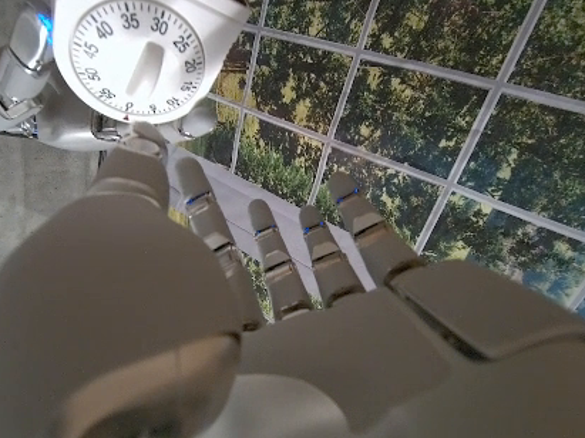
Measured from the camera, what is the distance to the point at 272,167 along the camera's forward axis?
0.652 m

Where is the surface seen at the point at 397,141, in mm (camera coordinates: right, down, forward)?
(163, -111, 530)

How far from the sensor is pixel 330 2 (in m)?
0.545

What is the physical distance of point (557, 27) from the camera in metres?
0.426

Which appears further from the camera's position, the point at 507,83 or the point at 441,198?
the point at 441,198

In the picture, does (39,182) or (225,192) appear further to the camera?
(39,182)

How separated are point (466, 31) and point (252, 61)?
1.163 feet

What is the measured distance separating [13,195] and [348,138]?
940 millimetres

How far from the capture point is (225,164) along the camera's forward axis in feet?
2.329

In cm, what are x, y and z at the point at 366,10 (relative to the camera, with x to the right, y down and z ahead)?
(11.0, -29.4, 52.1)

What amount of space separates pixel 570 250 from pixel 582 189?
0.076 m

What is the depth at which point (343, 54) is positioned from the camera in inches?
21.57

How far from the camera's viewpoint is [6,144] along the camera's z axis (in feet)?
2.593

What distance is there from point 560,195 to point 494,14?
0.232 metres

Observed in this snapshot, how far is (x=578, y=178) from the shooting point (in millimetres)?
442

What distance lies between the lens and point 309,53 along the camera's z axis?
57.4 centimetres
